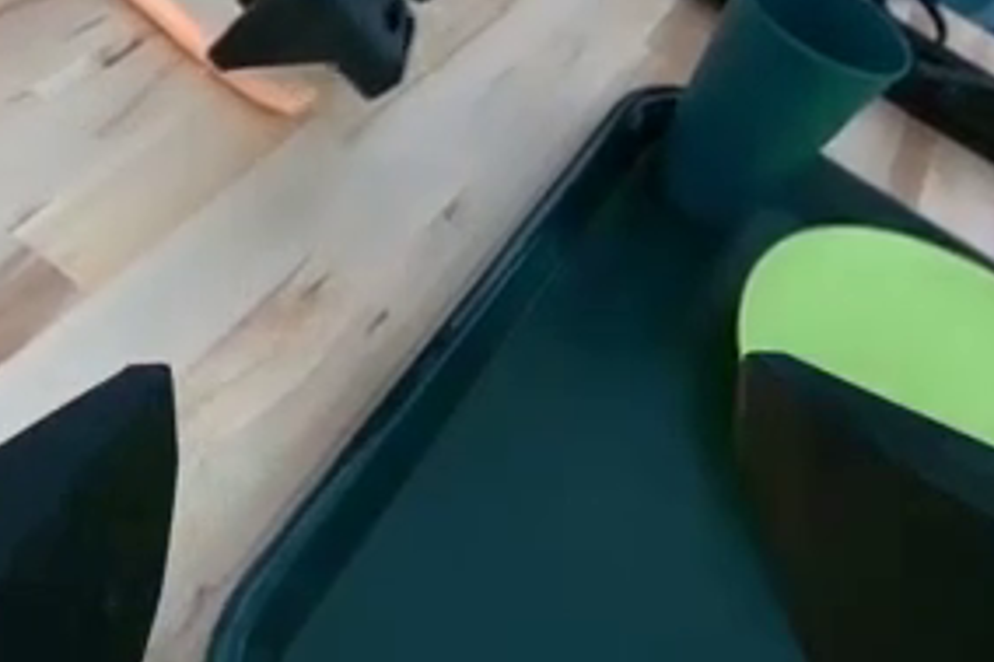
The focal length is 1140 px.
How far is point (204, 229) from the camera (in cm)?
44.0
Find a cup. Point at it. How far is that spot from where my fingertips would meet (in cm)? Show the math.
Where the fingertips would meet: at (456, 409), depth ~ 11.0 cm
Cup: at (810, 54), depth ~ 46.8 cm
Forward = object depth - fingertip depth = 46.8 - 11.0 = 35.8 cm
Right of the fingertips ~ 18.0 cm
Down from the fingertips ~ -8.4 cm
Distance = sqrt(forward**2 + right**2 + down**2) = sqrt(35.8**2 + 18.0**2 + (-8.4)**2) = 40.9 cm
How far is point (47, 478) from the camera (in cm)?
7.9
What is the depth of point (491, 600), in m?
0.361
